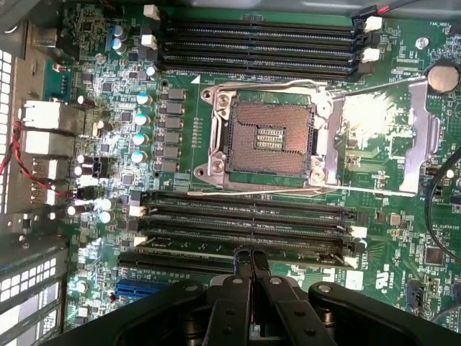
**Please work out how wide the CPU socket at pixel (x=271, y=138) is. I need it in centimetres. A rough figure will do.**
6 centimetres

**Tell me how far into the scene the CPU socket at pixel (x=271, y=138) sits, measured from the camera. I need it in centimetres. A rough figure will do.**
20 centimetres

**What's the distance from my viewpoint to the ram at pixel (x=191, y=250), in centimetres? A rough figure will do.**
19 centimetres

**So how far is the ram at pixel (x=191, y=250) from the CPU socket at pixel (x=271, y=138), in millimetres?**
94 millimetres

